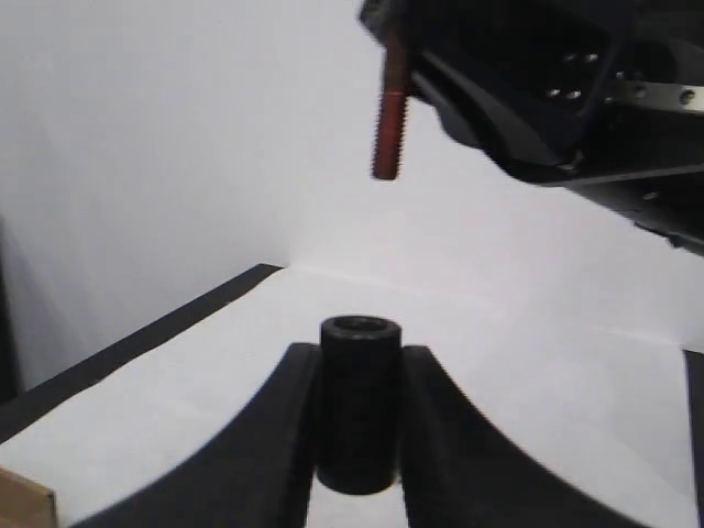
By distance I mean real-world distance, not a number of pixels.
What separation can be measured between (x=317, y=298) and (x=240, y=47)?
408mm

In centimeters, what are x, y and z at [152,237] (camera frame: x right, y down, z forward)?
(-39.3, -0.6, 106.8)

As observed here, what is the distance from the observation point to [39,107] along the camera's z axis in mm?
1094

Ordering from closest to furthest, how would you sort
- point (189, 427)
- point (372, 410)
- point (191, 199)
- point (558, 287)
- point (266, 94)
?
point (372, 410), point (189, 427), point (558, 287), point (266, 94), point (191, 199)

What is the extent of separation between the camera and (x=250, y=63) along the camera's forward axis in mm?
852

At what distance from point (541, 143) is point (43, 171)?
3.976 ft

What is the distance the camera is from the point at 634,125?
0.554 ft

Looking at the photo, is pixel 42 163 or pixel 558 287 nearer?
pixel 558 287

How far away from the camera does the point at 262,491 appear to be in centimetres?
6.5

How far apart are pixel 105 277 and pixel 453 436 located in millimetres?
1214

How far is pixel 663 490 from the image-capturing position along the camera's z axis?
46.6 cm

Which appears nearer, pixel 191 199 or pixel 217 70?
pixel 217 70

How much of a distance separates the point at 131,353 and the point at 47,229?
683mm

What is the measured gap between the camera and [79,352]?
128.5cm

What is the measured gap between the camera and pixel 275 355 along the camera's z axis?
0.67 metres

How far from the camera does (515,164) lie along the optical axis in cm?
19.6

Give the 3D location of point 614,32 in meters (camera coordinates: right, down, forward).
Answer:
(0.078, -0.062, 0.163)

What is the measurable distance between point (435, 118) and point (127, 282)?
0.75 m

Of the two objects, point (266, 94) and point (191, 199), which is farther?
point (191, 199)

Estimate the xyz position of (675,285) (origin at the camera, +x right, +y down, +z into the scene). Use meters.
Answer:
(0.406, 0.057, 0.689)

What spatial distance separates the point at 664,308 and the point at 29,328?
137.0 cm

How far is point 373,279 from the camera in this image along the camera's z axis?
881 millimetres

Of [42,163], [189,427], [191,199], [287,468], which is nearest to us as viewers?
[287,468]
